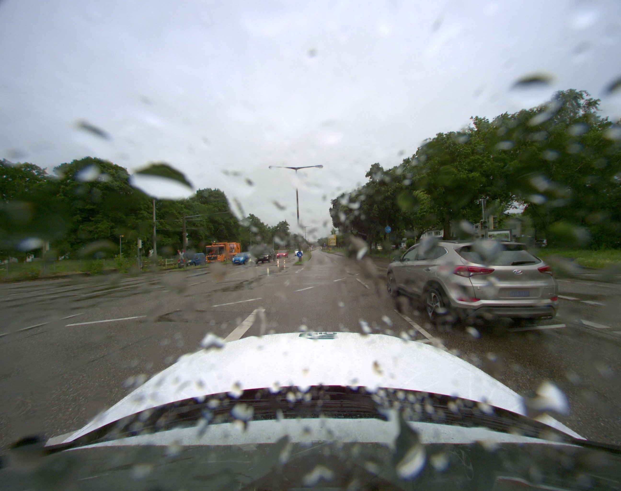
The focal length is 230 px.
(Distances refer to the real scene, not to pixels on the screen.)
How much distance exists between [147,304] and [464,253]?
8308mm

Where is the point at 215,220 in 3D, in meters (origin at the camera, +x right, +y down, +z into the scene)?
(-28.20, -6.67, 65.59)

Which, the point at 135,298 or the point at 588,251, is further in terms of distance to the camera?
the point at 588,251

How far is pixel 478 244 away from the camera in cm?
382

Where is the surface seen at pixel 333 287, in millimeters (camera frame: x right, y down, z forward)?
(732, 1628, 8940)

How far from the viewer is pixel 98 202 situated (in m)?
34.8

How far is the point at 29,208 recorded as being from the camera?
29576 millimetres

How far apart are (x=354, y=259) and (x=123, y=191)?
37327 mm

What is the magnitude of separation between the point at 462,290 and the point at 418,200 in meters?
19.6

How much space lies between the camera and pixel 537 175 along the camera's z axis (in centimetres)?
2566

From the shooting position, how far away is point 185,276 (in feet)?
76.7

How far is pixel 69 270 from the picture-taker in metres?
27.8

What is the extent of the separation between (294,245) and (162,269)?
15.7 meters

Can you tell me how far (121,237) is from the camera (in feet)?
123

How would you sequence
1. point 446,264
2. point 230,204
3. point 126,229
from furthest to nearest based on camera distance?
1. point 230,204
2. point 126,229
3. point 446,264

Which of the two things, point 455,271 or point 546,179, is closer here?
point 455,271

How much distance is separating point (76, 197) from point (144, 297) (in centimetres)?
3889

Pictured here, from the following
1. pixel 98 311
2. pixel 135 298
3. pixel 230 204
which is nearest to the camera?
pixel 98 311

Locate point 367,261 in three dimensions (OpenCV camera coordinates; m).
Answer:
(5.55, 1.83, 24.48)

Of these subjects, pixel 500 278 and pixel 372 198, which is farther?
pixel 372 198

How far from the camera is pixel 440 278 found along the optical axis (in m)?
4.16

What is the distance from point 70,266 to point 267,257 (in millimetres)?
24649

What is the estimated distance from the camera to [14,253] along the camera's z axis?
23926 millimetres
